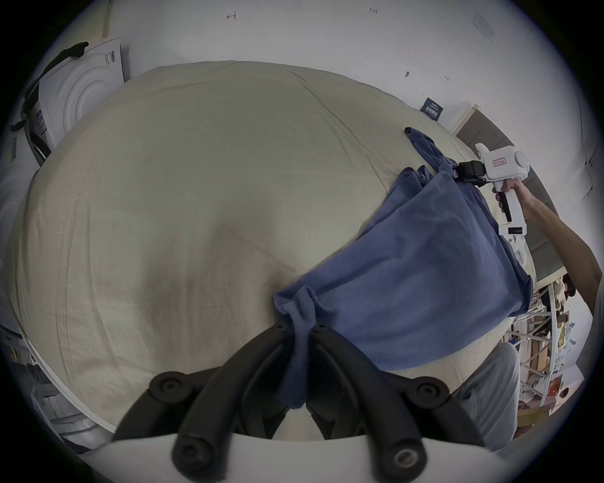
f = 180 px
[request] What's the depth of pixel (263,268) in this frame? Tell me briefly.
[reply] About 12.4 centimeters from the camera.
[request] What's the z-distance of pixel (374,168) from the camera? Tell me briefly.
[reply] About 21.6 centimeters.
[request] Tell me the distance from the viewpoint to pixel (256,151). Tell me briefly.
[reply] Somewhere near 17.7 centimeters.
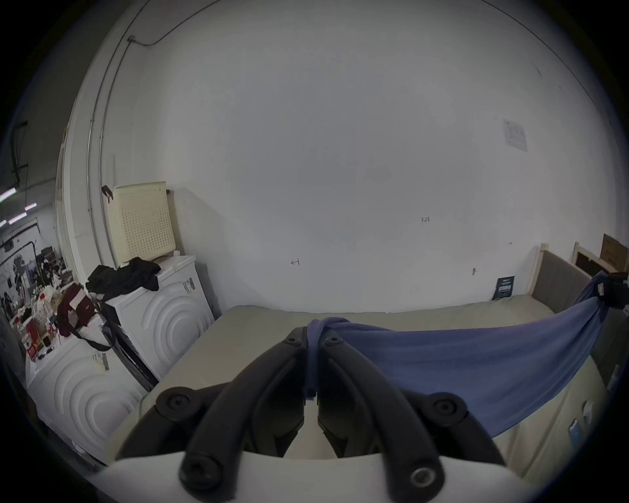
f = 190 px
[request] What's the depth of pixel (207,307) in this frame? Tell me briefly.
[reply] About 100.4 centimeters from the camera.
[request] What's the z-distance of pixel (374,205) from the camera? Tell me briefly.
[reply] About 77.6 centimeters.
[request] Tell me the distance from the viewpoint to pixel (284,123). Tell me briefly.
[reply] Somewhere near 72.3 centimeters.
